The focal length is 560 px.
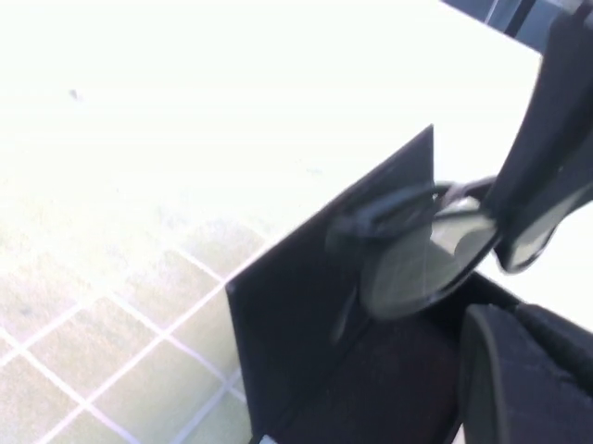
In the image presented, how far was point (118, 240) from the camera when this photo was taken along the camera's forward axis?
12.18 inches

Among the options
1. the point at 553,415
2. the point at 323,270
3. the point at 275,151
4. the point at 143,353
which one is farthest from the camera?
the point at 275,151

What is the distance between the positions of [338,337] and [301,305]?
4.9cm

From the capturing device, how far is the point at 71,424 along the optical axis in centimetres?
23.1

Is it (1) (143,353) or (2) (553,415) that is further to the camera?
(1) (143,353)

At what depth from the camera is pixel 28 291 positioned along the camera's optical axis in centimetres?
27.4

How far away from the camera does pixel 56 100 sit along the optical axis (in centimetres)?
40.3

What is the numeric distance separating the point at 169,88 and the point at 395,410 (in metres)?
0.31

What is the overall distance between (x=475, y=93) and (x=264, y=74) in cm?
23.0

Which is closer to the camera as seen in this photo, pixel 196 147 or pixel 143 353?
pixel 143 353

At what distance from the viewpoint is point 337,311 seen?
255mm

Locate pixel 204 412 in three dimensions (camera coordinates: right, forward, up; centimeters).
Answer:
(-4.0, 25.1, -8.1)

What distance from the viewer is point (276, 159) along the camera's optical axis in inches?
16.55

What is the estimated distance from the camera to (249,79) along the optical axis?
1.638 ft

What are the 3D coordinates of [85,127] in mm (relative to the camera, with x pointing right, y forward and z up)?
(-143, 390, 71)

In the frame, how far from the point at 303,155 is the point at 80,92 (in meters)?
0.17

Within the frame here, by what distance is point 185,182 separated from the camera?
1.206ft

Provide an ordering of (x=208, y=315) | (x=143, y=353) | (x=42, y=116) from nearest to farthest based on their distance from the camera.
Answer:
(x=143, y=353) < (x=208, y=315) < (x=42, y=116)

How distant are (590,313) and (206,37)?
0.40 meters

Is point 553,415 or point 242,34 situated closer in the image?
point 553,415

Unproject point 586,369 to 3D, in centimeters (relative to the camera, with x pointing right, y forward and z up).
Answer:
(4.3, 8.3, -2.0)

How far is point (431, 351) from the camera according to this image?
0.29 m

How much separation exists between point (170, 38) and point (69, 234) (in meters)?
0.28
